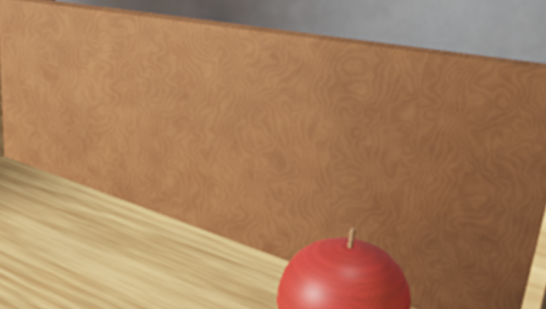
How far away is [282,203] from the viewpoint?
1028 millimetres

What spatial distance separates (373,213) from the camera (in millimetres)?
1000

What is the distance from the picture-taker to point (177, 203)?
106.8 centimetres

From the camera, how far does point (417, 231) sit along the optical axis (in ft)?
3.256

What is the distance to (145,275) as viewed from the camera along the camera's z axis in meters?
0.533
